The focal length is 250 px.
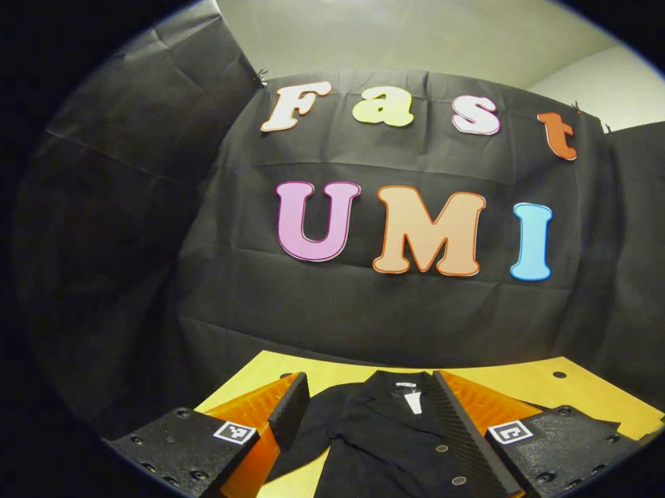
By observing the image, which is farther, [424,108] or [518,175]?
[424,108]

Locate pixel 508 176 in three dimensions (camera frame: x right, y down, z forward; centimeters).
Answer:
(57.7, -29.0, 63.4)

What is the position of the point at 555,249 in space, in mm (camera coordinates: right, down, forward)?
(737, -9, 567)

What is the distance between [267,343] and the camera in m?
0.805

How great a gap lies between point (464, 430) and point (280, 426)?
0.081 metres

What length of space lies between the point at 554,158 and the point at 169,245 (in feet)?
4.831

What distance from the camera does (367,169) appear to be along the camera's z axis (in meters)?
0.764

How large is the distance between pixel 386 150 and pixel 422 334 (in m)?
0.701

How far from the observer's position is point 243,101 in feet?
3.017

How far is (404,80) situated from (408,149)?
0.424 m

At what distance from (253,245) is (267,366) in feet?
1.551

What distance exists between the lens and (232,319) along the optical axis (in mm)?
830

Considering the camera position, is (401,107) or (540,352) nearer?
(540,352)

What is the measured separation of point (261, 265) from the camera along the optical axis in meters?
0.834

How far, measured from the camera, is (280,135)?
0.880m

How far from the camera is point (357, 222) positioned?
0.757m

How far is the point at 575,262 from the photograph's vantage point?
1.742 feet

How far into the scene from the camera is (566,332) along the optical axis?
51.6cm

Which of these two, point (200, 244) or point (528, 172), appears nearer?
point (528, 172)

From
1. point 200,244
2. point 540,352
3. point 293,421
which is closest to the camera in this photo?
point 293,421

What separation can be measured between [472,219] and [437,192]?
5.82 inches

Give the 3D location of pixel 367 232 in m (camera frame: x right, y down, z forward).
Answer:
(0.106, -0.057, 0.746)

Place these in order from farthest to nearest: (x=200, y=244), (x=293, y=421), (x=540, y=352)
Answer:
(x=200, y=244) > (x=540, y=352) > (x=293, y=421)
